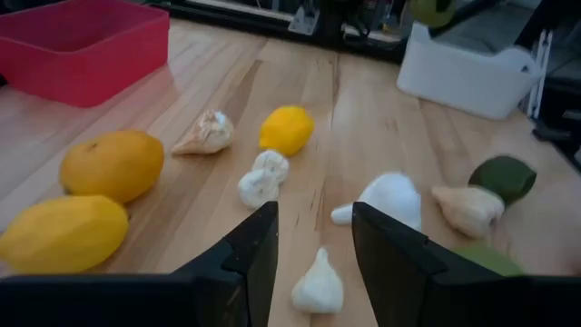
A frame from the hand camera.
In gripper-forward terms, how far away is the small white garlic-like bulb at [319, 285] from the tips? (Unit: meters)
around 0.06 m
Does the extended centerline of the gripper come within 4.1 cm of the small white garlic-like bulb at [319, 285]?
no
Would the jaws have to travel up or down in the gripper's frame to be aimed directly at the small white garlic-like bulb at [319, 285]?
down
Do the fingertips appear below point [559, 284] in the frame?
no
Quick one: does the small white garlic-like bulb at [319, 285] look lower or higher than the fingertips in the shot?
lower
